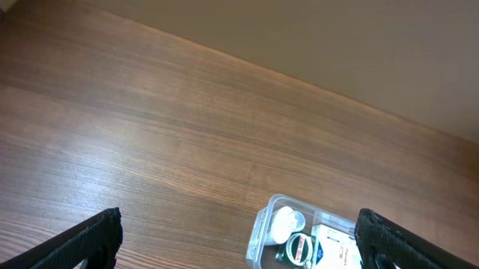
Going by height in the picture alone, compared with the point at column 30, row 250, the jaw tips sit higher.
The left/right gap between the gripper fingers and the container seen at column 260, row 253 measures 3.2 centimeters right.
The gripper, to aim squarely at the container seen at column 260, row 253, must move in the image down.
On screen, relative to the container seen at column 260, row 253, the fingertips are higher.
